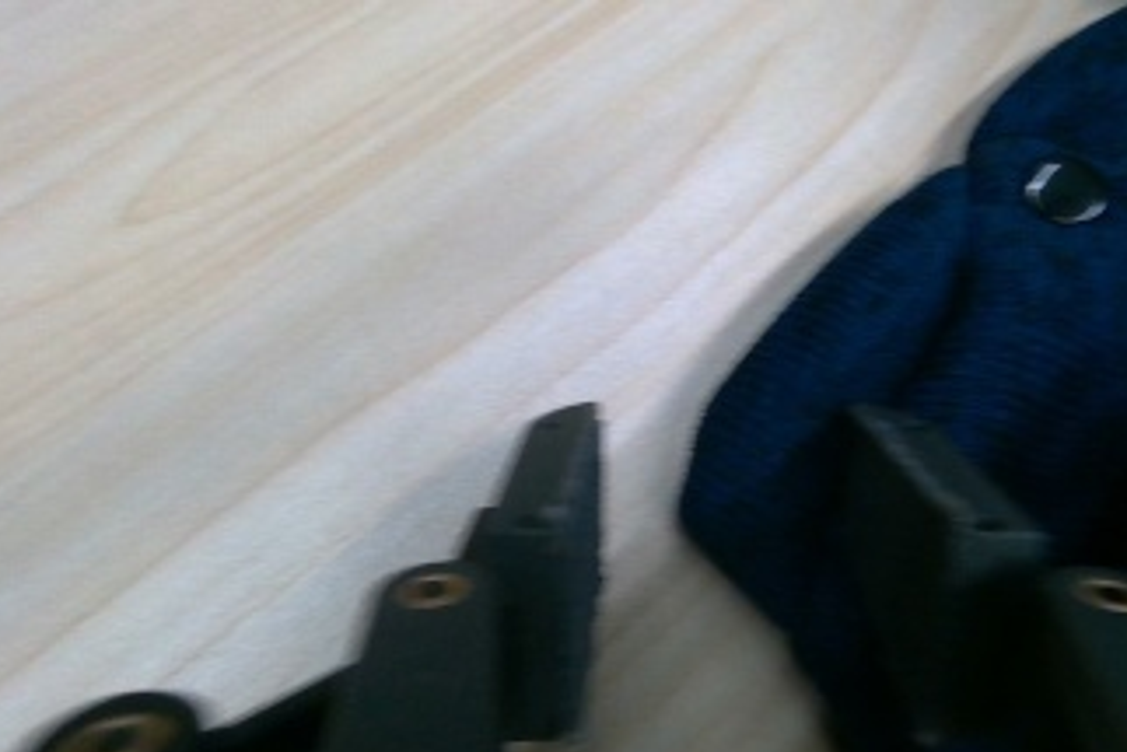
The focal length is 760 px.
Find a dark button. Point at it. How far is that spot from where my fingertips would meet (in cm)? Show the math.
Where the fingertips would meet: pixel (722, 470), depth ≈ 11.4 cm
Dark button: pixel (1069, 187), depth ≈ 11.2 cm
Ahead = object depth - fingertip depth = 11.2 - 11.4 = -0.2 cm
Right of the fingertips ≈ 5.1 cm
Down from the fingertips ≈ -4.2 cm
Total distance = √(ahead² + right² + down²) = √((-0.2)² + 5.1² + (-4.2)²) = 6.6 cm
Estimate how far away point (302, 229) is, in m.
0.12
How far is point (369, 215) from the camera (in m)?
0.13
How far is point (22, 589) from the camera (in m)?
0.10
